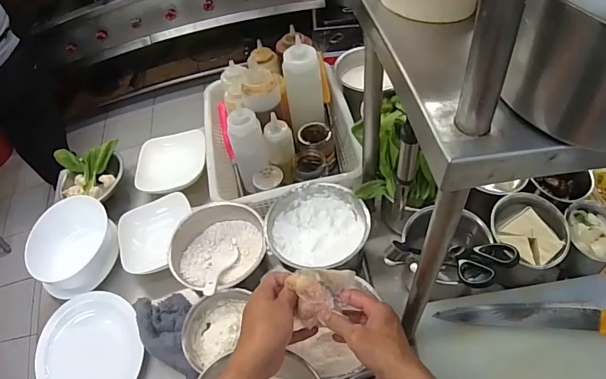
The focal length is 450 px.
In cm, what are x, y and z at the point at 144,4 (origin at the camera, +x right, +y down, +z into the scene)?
(-74.0, -90.8, 189.3)

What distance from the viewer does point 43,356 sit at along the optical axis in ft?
2.205

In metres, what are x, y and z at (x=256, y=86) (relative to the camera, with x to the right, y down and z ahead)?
(-0.076, -0.172, 0.721)

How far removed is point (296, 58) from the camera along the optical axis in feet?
2.497

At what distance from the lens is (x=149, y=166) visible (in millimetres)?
864

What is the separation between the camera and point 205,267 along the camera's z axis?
0.693m

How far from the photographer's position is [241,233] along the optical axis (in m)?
0.741

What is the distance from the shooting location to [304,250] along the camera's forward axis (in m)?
0.716

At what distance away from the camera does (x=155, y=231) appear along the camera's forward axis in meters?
0.796

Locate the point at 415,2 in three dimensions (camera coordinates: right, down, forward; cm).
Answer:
(9.5, -17.2, 36.6)

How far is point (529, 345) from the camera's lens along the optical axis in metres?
0.587

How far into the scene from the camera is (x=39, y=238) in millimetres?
758
